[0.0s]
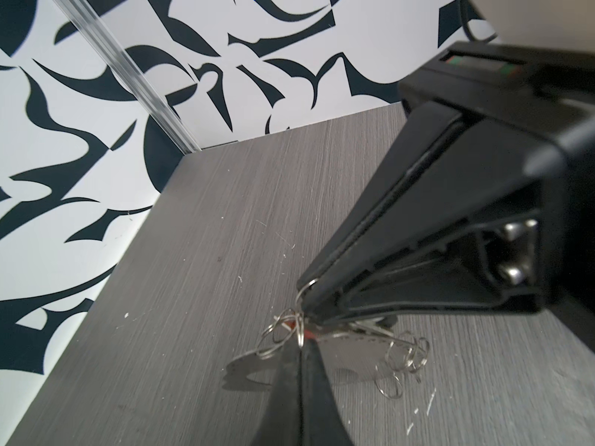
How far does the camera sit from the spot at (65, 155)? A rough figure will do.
Roughly 47 cm.
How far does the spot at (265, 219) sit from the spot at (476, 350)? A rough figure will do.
Around 31 cm.
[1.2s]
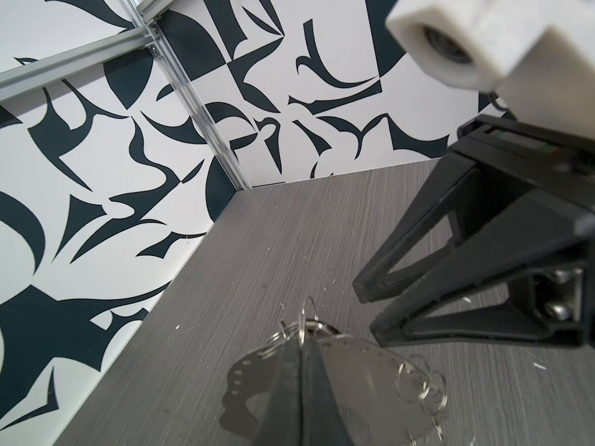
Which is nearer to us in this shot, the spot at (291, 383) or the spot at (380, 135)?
The spot at (291, 383) is closest.
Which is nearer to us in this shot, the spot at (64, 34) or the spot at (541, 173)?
The nearer one is the spot at (541, 173).
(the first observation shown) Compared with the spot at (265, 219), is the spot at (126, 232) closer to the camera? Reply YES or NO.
NO
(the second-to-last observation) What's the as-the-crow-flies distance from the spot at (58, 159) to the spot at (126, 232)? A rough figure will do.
Roughly 18 cm.
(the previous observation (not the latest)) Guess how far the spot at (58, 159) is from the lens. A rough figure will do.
46 cm from the camera.
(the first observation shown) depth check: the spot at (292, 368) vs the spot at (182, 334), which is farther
That's the spot at (182, 334).
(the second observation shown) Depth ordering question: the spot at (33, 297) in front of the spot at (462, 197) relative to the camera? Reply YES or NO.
NO
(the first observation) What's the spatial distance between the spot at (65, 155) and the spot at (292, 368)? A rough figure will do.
I get 61 cm.
